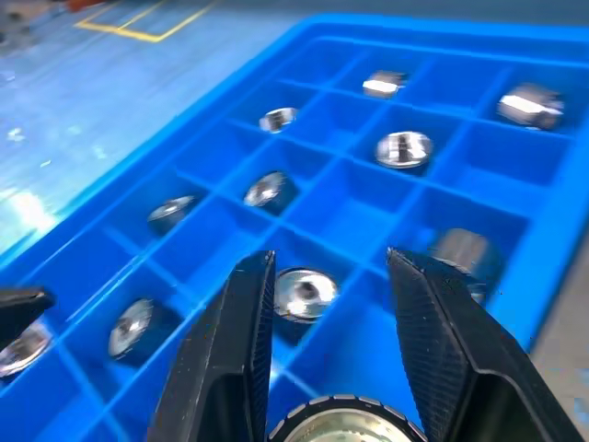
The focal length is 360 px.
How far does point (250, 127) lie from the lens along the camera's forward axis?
0.836 ft

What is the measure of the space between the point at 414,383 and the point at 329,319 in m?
0.07

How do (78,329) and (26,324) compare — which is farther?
(78,329)

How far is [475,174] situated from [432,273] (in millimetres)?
164

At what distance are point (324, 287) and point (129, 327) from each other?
0.336ft

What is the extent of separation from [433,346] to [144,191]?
20.7 cm

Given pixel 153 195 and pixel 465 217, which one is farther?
pixel 153 195

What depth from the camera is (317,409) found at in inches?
3.94

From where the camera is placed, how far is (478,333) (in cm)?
6.4

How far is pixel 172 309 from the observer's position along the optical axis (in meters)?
0.20

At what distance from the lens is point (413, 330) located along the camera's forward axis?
8.0cm

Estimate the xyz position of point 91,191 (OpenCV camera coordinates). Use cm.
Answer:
(-11.6, -1.7, 21.5)

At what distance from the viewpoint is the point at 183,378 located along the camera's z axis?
0.06m

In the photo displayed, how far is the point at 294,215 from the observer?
0.20 m

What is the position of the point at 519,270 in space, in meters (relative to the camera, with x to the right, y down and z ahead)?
(0.078, 0.017, 0.121)

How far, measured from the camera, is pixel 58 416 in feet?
0.62
